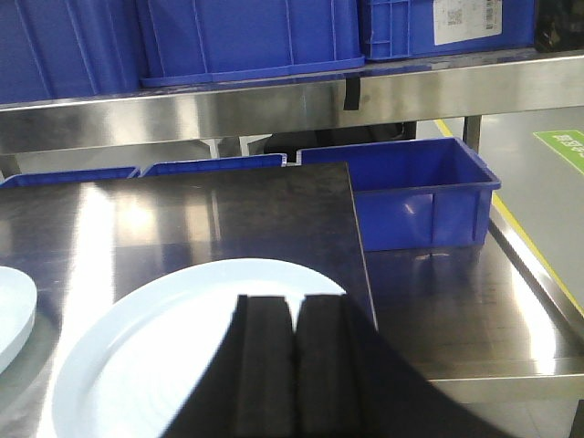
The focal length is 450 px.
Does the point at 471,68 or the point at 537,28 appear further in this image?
the point at 537,28

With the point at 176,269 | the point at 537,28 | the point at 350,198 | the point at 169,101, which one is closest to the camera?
the point at 176,269

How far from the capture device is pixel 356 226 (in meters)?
0.429

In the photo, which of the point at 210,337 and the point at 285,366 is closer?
the point at 285,366

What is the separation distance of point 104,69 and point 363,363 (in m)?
0.678

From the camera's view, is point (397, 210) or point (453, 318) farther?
point (397, 210)

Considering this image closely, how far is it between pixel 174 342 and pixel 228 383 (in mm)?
242

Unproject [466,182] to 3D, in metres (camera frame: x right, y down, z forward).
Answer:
(0.438, -0.057, 1.142)

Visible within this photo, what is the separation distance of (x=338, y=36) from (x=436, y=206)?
1.717 ft

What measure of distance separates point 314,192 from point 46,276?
0.274 metres

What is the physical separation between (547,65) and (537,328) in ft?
1.734

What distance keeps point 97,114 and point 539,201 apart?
6.193 feet

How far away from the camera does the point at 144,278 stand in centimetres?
38.7

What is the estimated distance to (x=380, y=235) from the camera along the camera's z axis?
1110mm

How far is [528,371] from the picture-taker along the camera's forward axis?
2.459 feet

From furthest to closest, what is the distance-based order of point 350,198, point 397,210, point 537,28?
1. point 397,210
2. point 537,28
3. point 350,198

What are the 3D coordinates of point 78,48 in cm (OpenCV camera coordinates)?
(-29.7, -21.8, 63.8)

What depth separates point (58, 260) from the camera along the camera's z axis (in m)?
0.435

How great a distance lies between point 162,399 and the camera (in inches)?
10.39

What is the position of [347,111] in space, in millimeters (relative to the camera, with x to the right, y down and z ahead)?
(67, -113, 552)

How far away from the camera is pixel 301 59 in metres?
0.715

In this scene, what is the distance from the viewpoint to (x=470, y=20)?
2.244 ft

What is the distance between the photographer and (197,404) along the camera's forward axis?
7.5 cm
